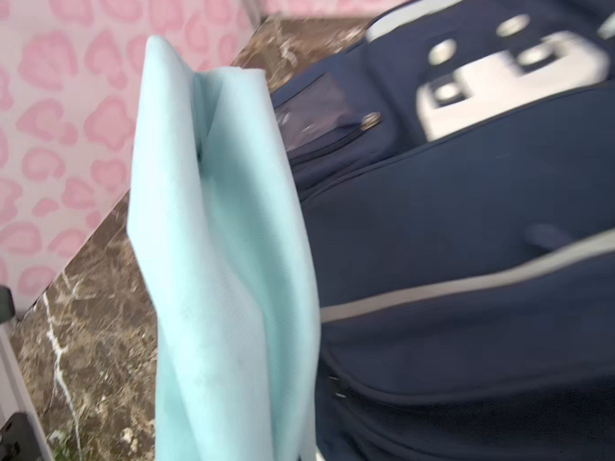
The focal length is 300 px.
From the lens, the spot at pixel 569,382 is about 14.6cm away.
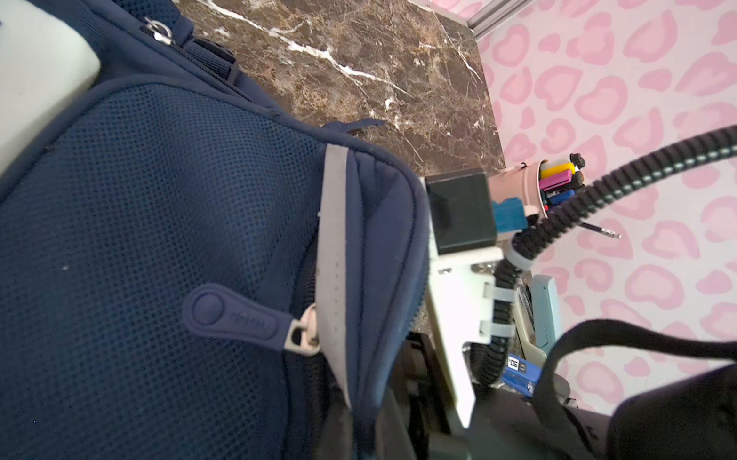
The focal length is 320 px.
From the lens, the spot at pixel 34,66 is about 12.1cm away.
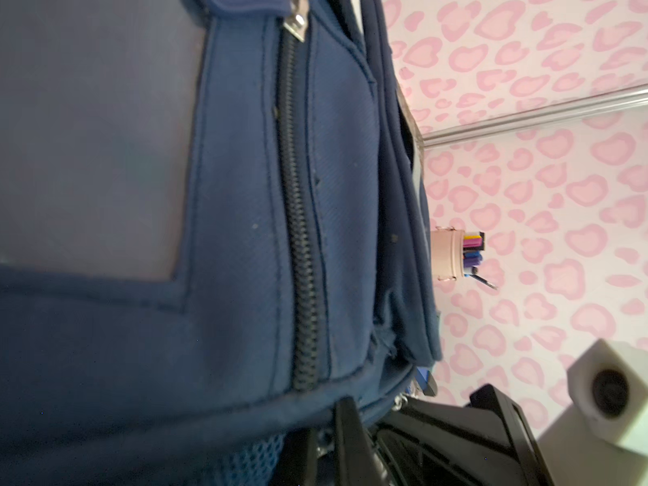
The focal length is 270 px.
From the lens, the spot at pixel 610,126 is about 63.3cm away.
